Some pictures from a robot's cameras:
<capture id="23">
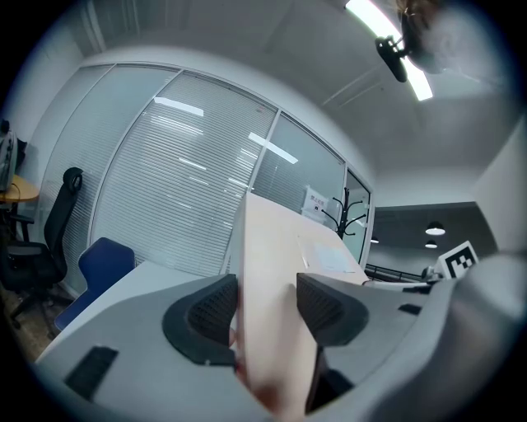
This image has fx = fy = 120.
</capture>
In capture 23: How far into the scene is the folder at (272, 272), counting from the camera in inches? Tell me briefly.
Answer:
I'd estimate 4.0 in.
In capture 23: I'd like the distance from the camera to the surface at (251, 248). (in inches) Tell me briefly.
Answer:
Its depth is about 4.3 in.
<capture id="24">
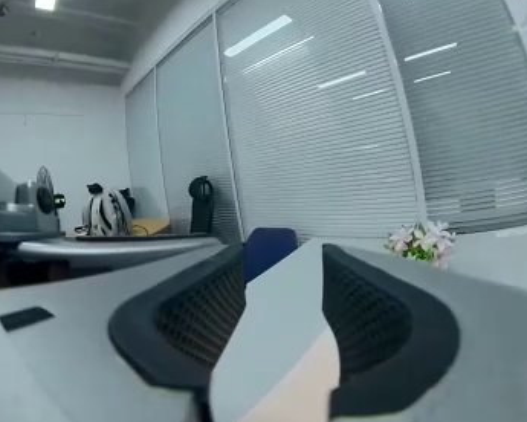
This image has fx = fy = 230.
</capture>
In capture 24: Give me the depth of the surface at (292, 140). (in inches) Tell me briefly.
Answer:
Around 44.5 in.
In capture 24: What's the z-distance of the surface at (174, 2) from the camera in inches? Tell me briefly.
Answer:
Around 62.0 in.
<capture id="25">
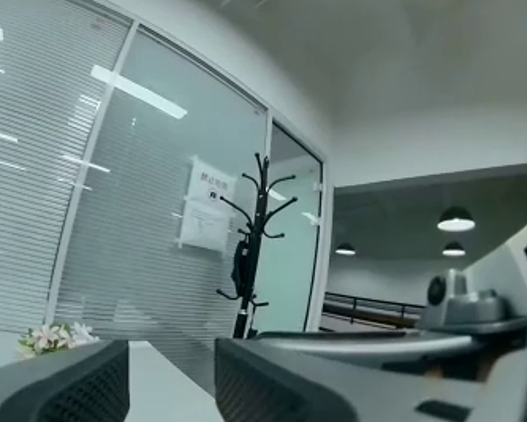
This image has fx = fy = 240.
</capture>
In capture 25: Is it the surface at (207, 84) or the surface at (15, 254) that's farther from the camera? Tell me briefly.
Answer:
The surface at (207, 84), by depth.
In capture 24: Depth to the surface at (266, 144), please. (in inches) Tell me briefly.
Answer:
About 49.3 in from the camera.
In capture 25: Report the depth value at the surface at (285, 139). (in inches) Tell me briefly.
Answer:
Estimated at 77.7 in.
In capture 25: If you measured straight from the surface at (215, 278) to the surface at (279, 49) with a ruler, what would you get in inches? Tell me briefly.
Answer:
Straight line: 79.1 in.
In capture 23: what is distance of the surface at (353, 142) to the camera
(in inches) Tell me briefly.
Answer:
Maybe 61.4 in.
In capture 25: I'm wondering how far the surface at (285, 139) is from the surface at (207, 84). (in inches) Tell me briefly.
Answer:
About 32.6 in.
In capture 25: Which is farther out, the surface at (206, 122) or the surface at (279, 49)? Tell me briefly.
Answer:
It would be the surface at (279, 49).
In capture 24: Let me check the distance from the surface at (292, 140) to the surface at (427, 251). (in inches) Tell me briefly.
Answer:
Somewhere around 32.2 in.
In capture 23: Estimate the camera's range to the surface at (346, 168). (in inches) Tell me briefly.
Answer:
Depth: 54.7 in.
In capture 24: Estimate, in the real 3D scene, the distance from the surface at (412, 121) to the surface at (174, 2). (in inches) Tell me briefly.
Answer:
~94.1 in
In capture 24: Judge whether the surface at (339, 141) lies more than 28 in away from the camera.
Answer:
yes
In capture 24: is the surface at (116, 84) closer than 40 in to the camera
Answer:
no
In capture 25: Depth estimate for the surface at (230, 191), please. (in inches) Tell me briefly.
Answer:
Roughly 53.5 in.
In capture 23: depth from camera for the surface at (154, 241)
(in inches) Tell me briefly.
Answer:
That's 24.8 in.
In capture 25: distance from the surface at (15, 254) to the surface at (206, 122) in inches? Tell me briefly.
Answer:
Close to 45.2 in.
